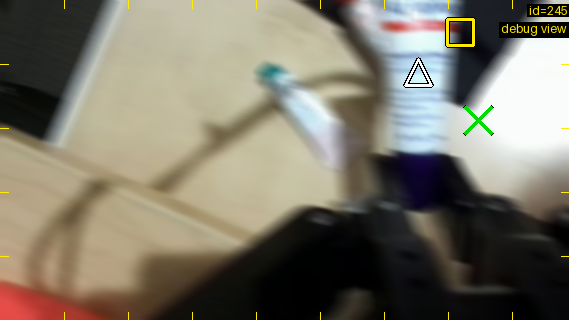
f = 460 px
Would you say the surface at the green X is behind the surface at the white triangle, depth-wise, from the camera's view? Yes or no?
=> yes
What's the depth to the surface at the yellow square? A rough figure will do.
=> 25cm
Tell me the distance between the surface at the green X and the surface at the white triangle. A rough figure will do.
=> 12cm
